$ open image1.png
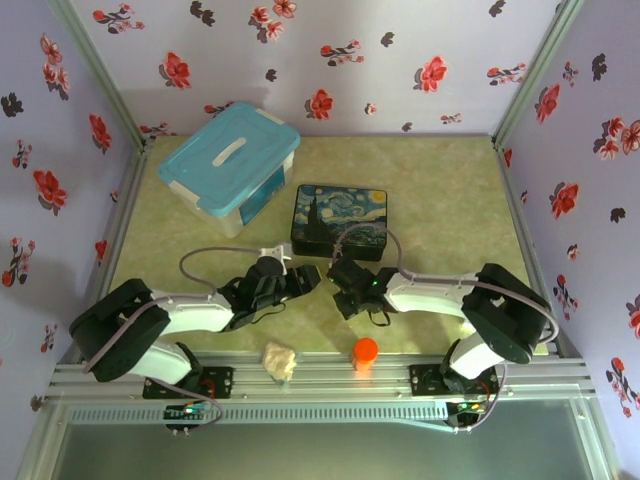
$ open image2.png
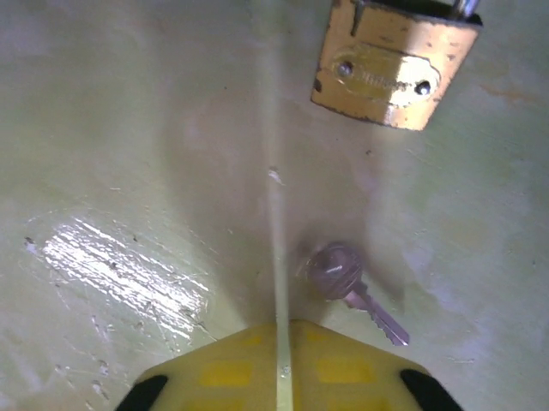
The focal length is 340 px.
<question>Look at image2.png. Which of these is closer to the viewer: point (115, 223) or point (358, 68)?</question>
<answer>point (358, 68)</answer>
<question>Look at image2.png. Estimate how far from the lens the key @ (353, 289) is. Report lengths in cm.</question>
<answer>9.3 centimeters</answer>
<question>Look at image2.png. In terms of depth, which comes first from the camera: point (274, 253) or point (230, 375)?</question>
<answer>point (230, 375)</answer>
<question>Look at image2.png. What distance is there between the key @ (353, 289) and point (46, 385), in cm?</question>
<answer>9.5 centimeters</answer>
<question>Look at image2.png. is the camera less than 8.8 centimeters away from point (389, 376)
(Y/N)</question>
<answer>Y</answer>
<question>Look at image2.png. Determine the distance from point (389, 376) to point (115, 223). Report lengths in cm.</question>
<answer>7.9 centimeters</answer>
